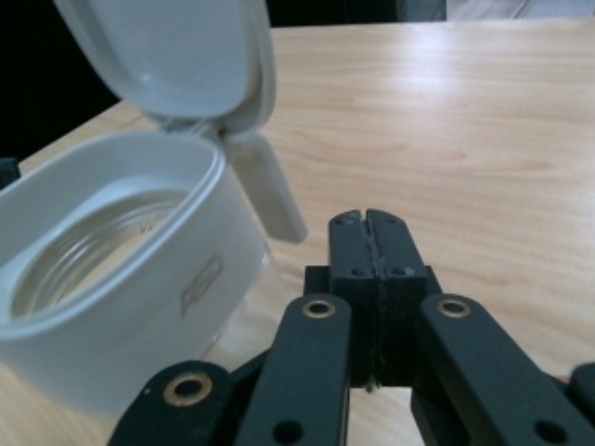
Are the camera and the surface at <287, 101> separated by more than 27 centimeters?
Answer: yes
Need depth of the surface at <376, 184> from the camera. Report lengths in cm.
Answer: 25.3 centimeters
Need the farther of the surface at <547, 99> and the surface at <395, 370> from the camera.
Answer: the surface at <547, 99>
Find the depth of the surface at <396, 136>. Report lengths in cm.
Answer: 28.7 centimeters
depth from camera for the surface at <402, 400>
Report lengths in cm.
Answer: 15.0 centimeters
Compute the depth of the surface at <251, 368> in camera coordinates. Report lengths in cm.
Answer: 6.7 centimeters
